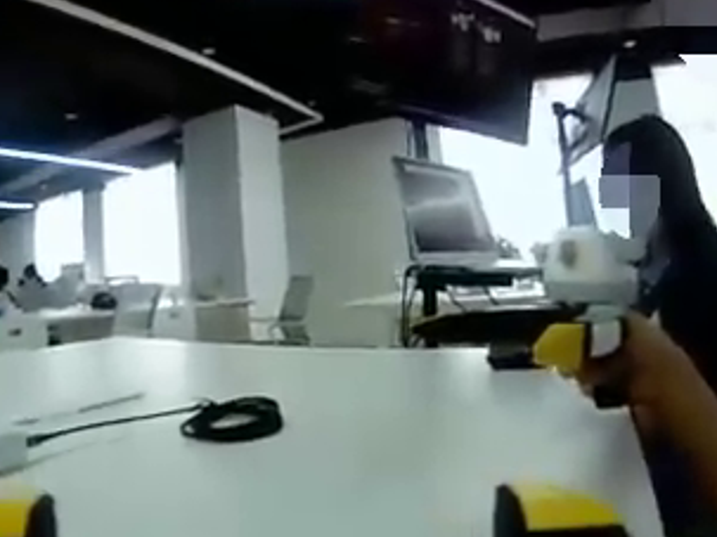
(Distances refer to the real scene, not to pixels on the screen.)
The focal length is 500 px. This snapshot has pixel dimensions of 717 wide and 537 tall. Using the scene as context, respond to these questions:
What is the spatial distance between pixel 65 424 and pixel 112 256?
6.40 m

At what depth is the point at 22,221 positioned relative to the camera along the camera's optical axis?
586.6 cm

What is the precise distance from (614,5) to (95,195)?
6393 mm

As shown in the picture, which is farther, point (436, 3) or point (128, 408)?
point (436, 3)

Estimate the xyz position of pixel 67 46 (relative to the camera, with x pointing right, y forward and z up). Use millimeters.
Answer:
(-2138, 3048, 1720)

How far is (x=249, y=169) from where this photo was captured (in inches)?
182.49

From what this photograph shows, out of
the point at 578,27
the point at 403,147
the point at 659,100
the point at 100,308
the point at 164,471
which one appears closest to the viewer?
the point at 164,471

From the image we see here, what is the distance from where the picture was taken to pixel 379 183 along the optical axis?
5287 millimetres

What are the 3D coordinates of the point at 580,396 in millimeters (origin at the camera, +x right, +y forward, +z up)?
(248, 498, -137)

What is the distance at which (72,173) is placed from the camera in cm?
577.9

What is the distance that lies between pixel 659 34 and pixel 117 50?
4.60 m

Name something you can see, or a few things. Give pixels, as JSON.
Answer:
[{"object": "white cable", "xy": [65, 412]}, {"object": "coiled black cable", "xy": [230, 419]}]

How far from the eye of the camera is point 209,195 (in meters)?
4.61

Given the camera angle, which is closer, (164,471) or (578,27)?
(164,471)

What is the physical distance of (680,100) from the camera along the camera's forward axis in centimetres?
390.9

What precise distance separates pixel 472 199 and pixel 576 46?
3597 millimetres

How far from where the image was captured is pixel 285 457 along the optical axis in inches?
15.24

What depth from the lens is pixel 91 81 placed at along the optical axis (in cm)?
367.3
